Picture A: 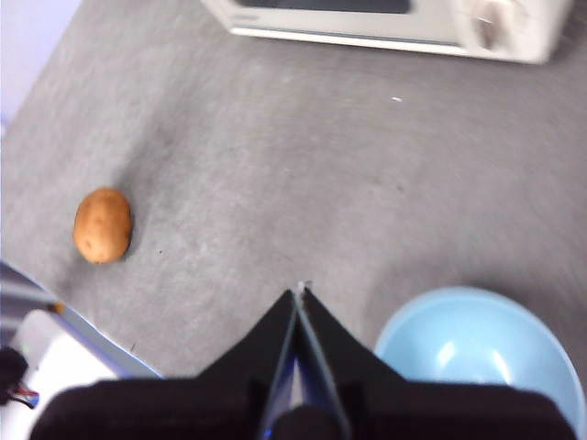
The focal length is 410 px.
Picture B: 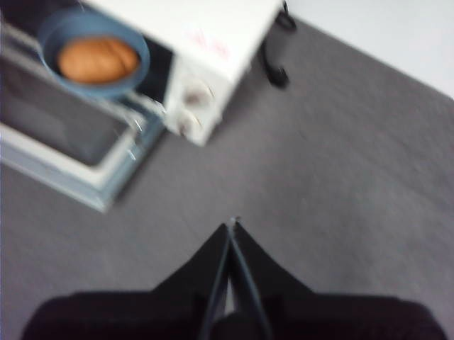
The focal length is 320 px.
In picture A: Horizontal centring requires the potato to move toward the right.
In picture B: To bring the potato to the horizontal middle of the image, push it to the right.
